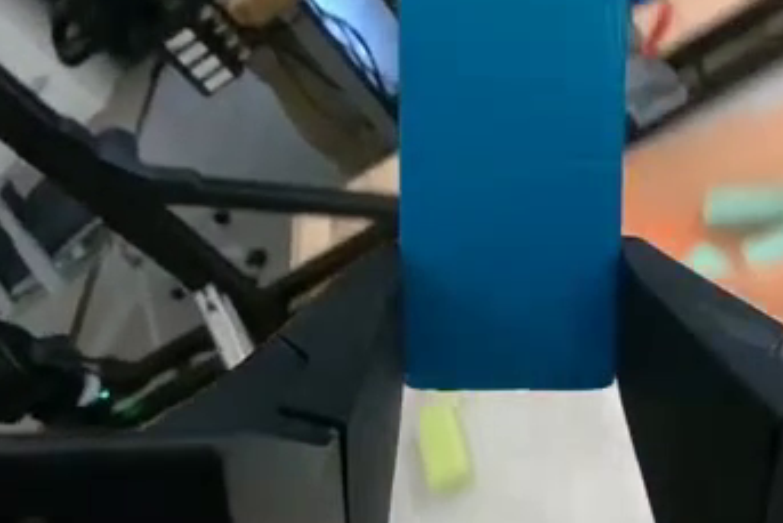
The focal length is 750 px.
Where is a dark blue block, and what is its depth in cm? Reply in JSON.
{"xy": [510, 115], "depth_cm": 9.8}
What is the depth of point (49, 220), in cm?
223.7
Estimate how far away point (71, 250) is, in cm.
225.0
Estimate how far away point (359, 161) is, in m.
2.180
